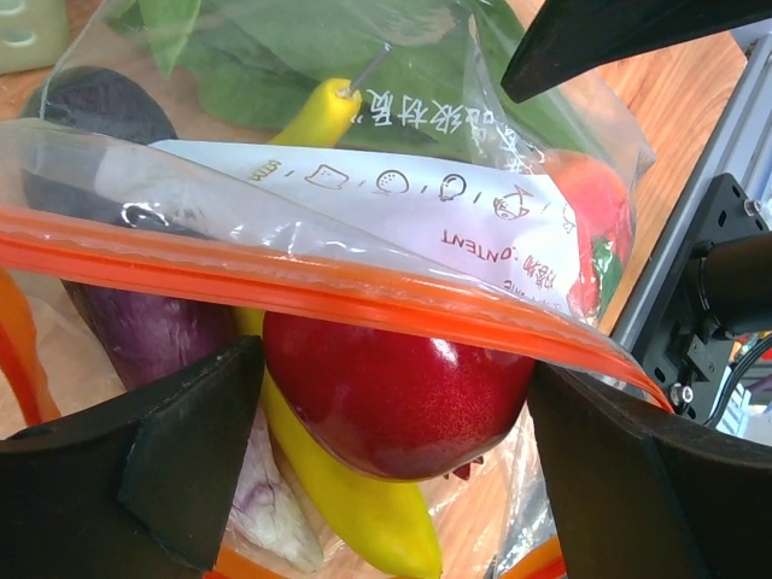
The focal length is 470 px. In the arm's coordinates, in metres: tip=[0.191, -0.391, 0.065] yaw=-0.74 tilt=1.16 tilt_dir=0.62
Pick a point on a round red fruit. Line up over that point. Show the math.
Round red fruit: at (398, 386)
Where the gripper would land: (391, 352)
Offset right in the image ≈ -0.016 m
Offset up in the image ≈ -0.012 m
Image right, in the arm's axes = (cos(yaw), sin(yaw)) = (cos(-0.74), sin(-0.74)) = (0.738, -0.674)
Image up, in the arm's axes = (-sin(yaw), cos(yaw)) = (0.674, 0.738)
Move = offset right × image right + offset up × image up = -0.016 × (0.738, -0.674) + (-0.012) × (0.674, 0.738) = (-0.020, 0.002) m
Goal = tip + move = (0.191, -0.391) + (-0.020, 0.002) = (0.171, -0.389) m
Length of the move = √((-0.020)² + 0.002²) = 0.02010 m
Lined up already (within 0.02 m)? 0.02010 ≥ 0.02, so no
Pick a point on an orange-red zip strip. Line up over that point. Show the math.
Orange-red zip strip: at (302, 287)
Where the gripper would land: (391, 352)
Offset right in the image ≈ -0.043 m
Offset up in the image ≈ 0.004 m
Image right, in the arm's axes = (cos(yaw), sin(yaw)) = (cos(-0.74), sin(-0.74)) = (0.738, -0.674)
Image up, in the arm's axes = (-sin(yaw), cos(yaw)) = (0.674, 0.738)
Move = offset right × image right + offset up × image up = -0.043 × (0.738, -0.674) + 0.004 × (0.674, 0.738) = (-0.029, 0.032) m
Goal = tip + move = (0.191, -0.391) + (-0.029, 0.032) = (0.162, -0.359) m
Length of the move = √((-0.029)² + 0.032²) = 0.043 m
Lined up already (within 0.02 m)? 0.043 ≥ 0.02, so no
